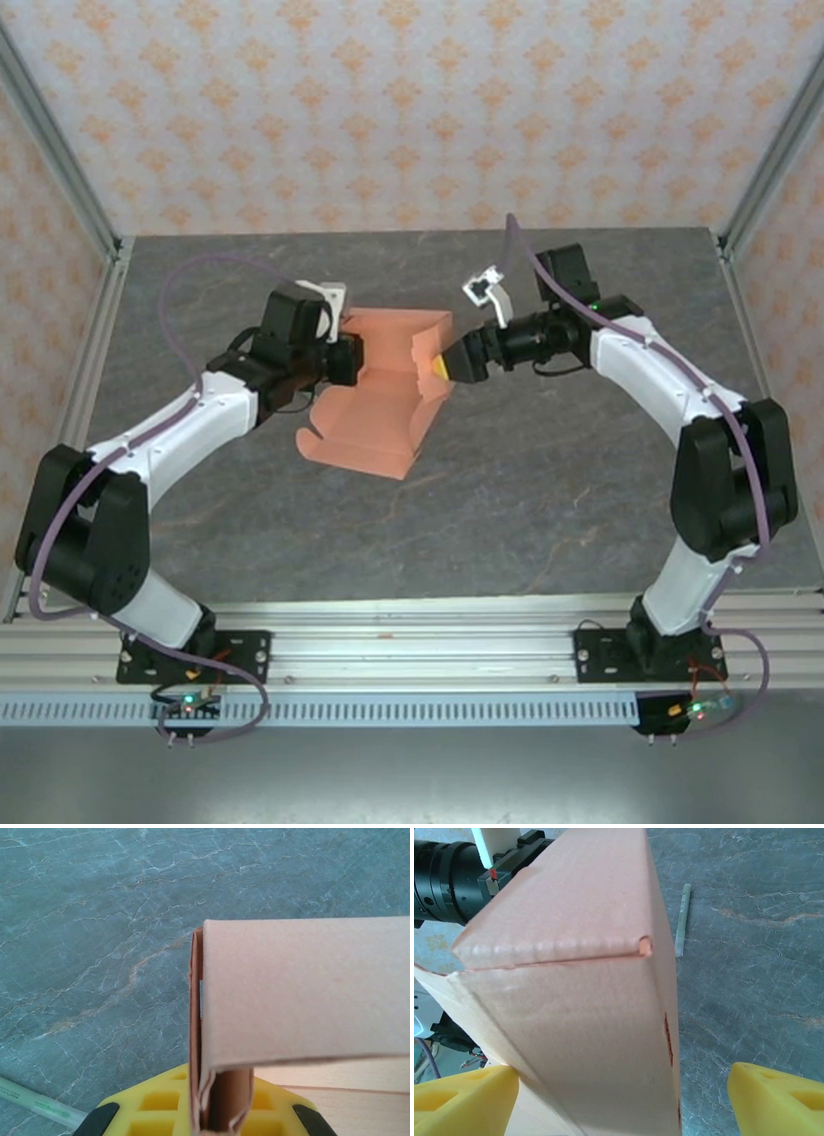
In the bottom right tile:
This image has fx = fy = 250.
### Determine the axial distance between the fingertips and the thin pale green stick seen at column 684, row 918.
A) 40.8cm
B) 28.6cm
B) 28.6cm

### How far laterally do the gripper fingers have to travel to be aligned with the thin pale green stick seen at column 684, row 918?
A) 8.7cm left
B) 8.7cm right
B) 8.7cm right

